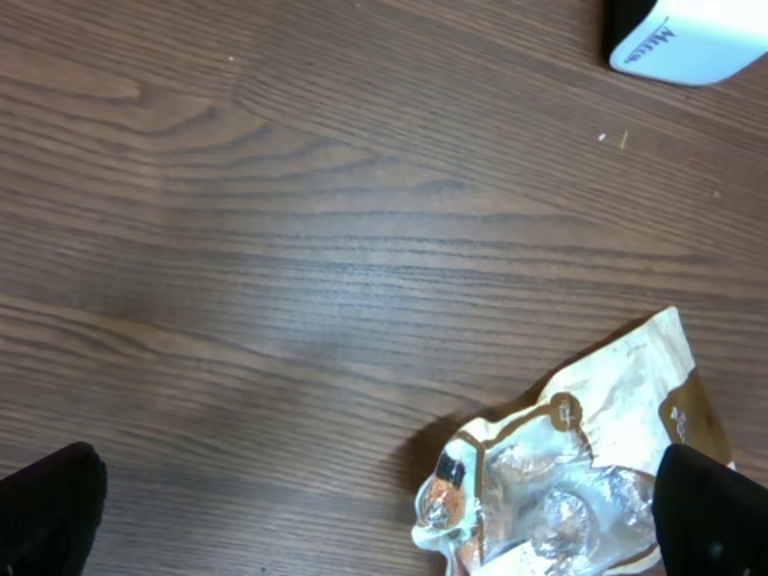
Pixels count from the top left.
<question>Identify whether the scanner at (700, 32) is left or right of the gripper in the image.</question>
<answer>right</answer>
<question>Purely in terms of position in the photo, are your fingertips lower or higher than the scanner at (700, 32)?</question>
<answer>lower</answer>
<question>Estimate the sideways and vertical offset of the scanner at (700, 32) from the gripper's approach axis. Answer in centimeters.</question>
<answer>18.8 to the right, 7.5 up</answer>
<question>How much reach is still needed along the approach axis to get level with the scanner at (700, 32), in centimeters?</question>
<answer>26.0</answer>
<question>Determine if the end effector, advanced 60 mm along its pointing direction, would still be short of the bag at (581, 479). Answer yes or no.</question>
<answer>yes</answer>
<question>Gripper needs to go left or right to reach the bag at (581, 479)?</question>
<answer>right</answer>
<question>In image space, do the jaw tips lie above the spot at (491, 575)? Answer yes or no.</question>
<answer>yes</answer>
